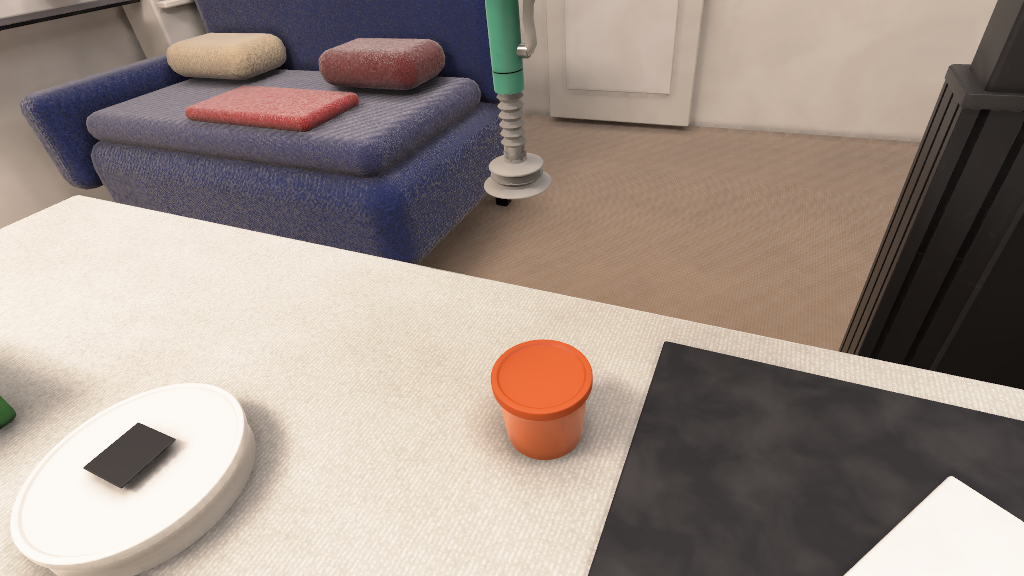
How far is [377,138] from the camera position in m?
1.539

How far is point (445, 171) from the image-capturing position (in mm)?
1748

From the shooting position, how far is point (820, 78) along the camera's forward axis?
2550 millimetres

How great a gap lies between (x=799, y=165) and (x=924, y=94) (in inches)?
25.47

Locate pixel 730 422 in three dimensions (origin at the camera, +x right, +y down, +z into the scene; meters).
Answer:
(0.191, 0.118, 0.462)

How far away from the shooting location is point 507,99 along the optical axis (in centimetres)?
30.7

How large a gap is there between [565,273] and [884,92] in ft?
6.126

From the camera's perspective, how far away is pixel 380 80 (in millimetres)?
1791

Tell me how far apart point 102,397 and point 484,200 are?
1950 millimetres

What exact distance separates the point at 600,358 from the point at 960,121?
45.9 cm

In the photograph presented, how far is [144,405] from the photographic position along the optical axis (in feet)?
1.631

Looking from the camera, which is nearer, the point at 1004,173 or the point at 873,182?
the point at 1004,173

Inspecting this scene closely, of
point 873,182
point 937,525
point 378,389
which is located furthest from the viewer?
point 873,182

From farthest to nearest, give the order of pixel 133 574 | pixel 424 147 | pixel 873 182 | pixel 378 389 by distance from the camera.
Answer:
pixel 873 182, pixel 424 147, pixel 378 389, pixel 133 574

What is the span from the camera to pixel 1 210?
212.9cm

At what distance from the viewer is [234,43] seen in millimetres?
2080

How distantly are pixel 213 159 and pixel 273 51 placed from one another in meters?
0.657

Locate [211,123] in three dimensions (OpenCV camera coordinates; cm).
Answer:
(-100.3, -54.9, 176.3)

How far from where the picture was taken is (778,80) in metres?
2.628

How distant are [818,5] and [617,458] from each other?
2737 mm

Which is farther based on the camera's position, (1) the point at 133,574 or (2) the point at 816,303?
(2) the point at 816,303

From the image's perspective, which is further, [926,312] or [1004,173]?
[926,312]

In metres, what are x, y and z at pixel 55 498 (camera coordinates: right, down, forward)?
(-0.365, 0.168, 0.423)
